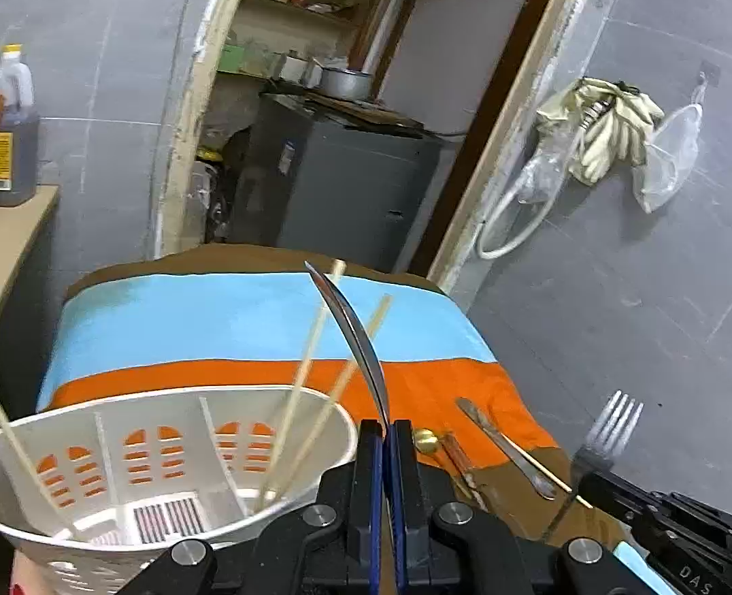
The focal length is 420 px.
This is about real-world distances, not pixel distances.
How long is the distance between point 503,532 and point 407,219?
1.44 meters

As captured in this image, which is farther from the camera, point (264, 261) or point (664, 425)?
point (664, 425)

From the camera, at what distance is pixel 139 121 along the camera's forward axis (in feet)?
1.94

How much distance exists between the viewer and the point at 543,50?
0.82 metres

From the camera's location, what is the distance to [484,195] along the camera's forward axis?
1008mm

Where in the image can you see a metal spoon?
[352, 329]

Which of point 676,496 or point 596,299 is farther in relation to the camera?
point 596,299

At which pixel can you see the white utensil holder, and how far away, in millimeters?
(164,462), 210 millimeters

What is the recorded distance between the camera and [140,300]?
39.9 centimetres

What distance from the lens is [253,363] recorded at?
38.7cm

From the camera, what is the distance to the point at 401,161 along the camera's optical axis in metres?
1.30

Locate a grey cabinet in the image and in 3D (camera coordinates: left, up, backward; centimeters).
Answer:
(336,176), at (9.0, 36.0, -121.3)

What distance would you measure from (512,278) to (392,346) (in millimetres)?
690

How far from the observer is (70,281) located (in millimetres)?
675

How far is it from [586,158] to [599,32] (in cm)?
41.4

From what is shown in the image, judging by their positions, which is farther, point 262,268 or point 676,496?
point 262,268

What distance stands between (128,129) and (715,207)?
1.09m

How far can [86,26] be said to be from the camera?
1.461ft

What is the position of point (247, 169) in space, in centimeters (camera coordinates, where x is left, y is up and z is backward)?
(45.3, 49.1, -150.5)

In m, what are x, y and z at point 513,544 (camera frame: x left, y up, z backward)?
(-0.027, -0.046, -0.065)
